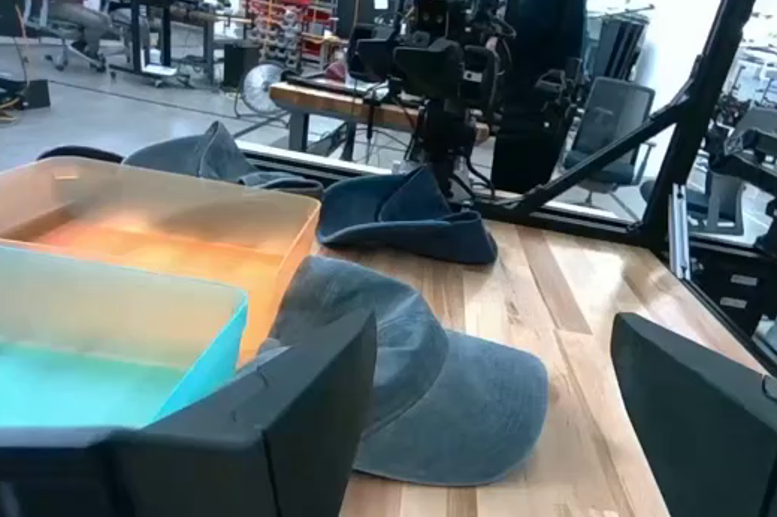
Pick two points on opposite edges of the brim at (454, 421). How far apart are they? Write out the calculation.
Real size: about 10.3 cm
Opposite edges: (437, 485), (478, 339)
Apparent size = sqrt((478 - 437)^2 + (485 - 339)^2) = 152 px
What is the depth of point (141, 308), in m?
0.321
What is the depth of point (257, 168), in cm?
72.8
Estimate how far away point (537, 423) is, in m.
0.318
